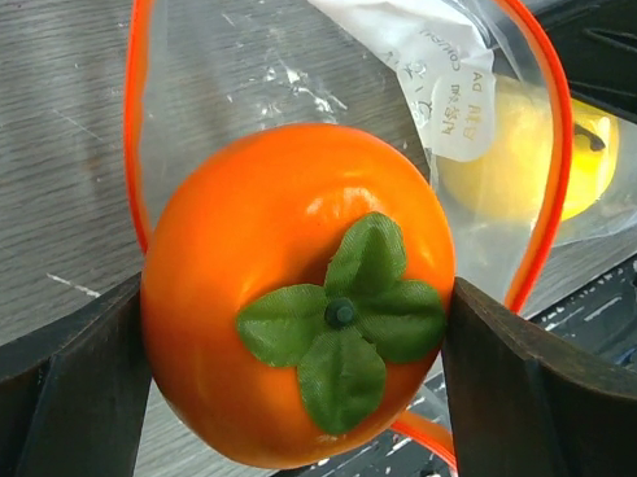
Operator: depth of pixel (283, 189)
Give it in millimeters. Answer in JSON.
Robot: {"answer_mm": 111}
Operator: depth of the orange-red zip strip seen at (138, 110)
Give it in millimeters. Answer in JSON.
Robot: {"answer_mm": 199}
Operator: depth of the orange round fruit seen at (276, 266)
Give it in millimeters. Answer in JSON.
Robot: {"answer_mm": 110}
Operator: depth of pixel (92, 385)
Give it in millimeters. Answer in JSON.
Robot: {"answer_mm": 100}
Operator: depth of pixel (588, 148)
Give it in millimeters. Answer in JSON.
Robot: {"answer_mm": 223}
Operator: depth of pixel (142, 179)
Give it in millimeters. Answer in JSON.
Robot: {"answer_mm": 202}
